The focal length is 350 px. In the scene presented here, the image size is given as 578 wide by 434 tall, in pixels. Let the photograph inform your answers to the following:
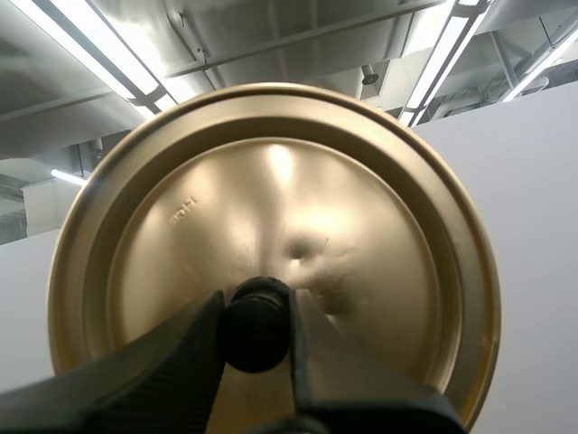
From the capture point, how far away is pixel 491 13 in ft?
7.227

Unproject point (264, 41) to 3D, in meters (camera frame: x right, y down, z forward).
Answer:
(-0.175, -0.982, 1.961)

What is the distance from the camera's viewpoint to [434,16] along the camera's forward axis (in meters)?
1.992

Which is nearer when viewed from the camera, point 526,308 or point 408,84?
point 526,308

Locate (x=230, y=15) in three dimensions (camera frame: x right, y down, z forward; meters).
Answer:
(-0.329, -1.019, 1.774)

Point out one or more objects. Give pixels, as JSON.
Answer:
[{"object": "small stamp", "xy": [180, 214]}, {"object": "lid", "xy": [379, 226]}]

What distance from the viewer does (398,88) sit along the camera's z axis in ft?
9.930

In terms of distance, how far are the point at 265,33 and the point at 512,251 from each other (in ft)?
6.262

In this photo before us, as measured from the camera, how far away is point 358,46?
211.9 centimetres

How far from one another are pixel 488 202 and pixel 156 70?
6.942ft

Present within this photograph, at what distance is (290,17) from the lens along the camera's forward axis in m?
1.844

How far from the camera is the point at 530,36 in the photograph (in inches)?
121.82

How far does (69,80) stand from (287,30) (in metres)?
1.300

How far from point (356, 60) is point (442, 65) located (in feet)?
1.958

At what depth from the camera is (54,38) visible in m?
1.474

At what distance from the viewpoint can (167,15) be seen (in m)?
1.712

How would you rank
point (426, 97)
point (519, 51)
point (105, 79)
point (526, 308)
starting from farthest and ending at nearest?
point (519, 51)
point (426, 97)
point (105, 79)
point (526, 308)

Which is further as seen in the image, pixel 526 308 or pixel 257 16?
pixel 257 16
